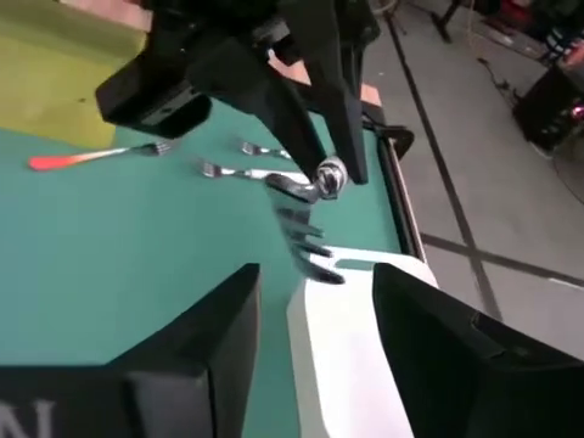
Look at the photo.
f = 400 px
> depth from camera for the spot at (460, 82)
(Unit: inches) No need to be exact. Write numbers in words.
one hundred thirty-five inches
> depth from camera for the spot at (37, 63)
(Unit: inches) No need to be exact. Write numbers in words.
twenty inches
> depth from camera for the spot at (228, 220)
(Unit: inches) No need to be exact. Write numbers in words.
eighteen inches
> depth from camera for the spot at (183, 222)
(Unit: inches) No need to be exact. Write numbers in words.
seventeen inches
